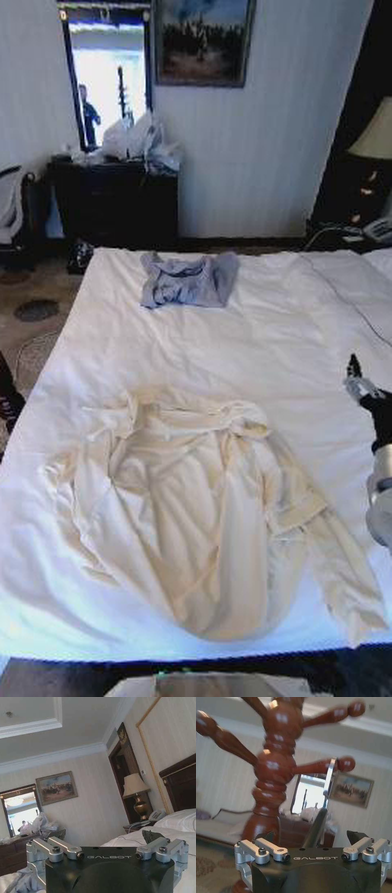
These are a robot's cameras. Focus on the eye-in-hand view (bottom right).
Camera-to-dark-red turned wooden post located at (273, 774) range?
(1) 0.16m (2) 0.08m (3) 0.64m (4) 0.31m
4
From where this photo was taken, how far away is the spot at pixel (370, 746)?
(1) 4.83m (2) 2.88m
2
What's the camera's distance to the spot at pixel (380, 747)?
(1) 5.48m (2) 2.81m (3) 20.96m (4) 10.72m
2
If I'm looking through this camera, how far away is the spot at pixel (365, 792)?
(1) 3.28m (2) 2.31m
1
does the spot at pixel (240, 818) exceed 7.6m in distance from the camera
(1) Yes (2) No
2
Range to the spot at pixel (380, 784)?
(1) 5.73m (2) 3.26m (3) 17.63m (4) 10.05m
2
